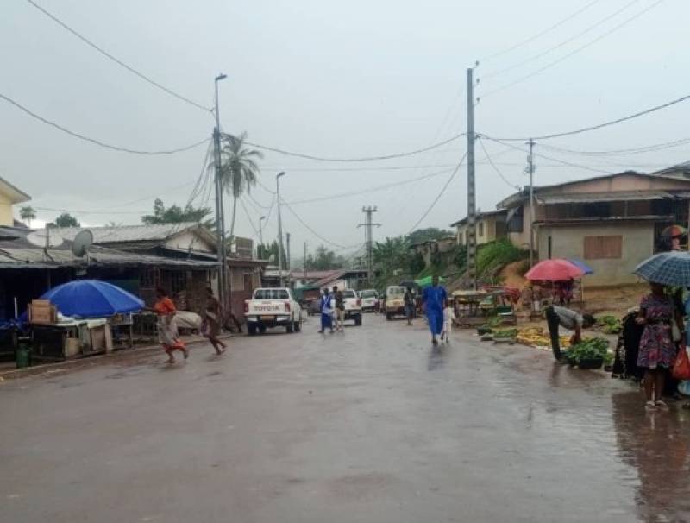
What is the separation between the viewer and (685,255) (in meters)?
8.78

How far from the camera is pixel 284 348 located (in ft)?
64.9

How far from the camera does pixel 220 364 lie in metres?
15.6

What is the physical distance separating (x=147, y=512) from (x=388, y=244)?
6639 cm

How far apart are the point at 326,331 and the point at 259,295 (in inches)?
145

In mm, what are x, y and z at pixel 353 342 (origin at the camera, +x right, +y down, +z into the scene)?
(255, 2514, 21453)

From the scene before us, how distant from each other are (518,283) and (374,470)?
33.0 meters

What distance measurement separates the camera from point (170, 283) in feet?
102

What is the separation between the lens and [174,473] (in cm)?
621

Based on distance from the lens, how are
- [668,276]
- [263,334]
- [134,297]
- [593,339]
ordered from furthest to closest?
[263,334] → [134,297] → [593,339] → [668,276]

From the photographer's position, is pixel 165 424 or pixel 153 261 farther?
pixel 153 261

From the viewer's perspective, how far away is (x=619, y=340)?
36.8 feet

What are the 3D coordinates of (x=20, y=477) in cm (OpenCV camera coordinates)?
(-297, 198, 630)

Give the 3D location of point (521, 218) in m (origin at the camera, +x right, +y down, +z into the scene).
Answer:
(10.38, -2.51, 40.50)

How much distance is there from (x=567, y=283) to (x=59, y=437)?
24.3 m

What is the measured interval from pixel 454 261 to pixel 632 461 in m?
47.2

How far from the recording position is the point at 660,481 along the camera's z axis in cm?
575

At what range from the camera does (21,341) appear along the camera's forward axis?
57.3 ft

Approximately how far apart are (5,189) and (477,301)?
21.7m

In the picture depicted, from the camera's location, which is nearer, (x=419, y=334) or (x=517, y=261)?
(x=419, y=334)

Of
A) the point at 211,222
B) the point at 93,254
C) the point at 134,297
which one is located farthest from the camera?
the point at 211,222

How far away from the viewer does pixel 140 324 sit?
24.0 m

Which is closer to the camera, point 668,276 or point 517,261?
point 668,276
